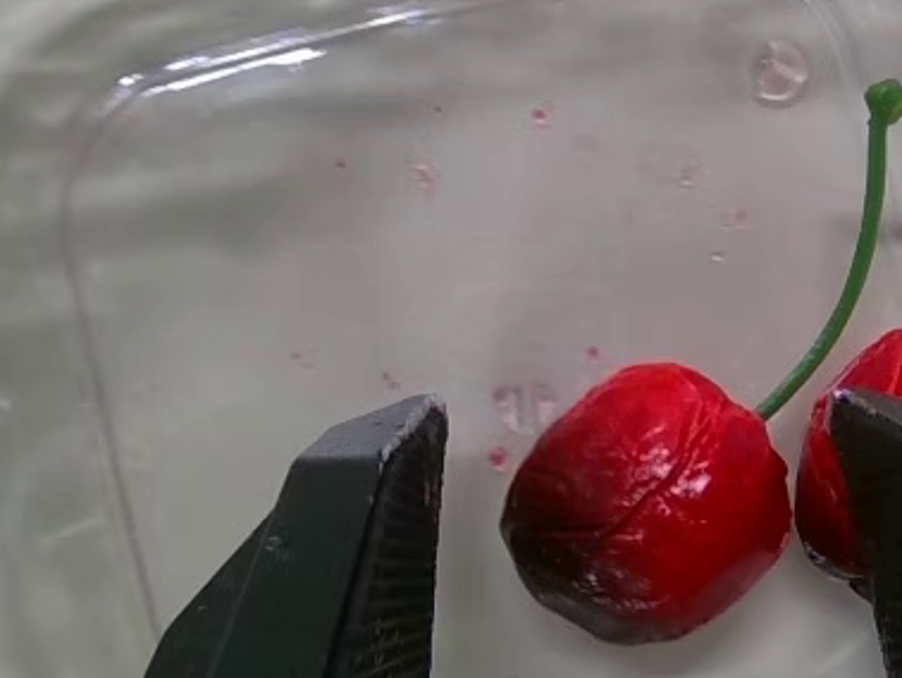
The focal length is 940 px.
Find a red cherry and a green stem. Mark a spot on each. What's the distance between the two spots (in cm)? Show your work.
Red cherry: pixel (647, 502), depth ≈ 10.0 cm
Green stem: pixel (886, 101), depth ≈ 11.9 cm
Gap across the image ≈ 5.8 cm
Depth gap = 11.9 - 10.0 = 1.9 cm
Distance = √(gap across the image² + depth gap²) = √(5.8² + 1.9²) = 6.1 cm
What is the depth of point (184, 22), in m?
0.12
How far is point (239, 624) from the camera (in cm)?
6.7
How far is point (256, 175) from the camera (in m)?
0.12
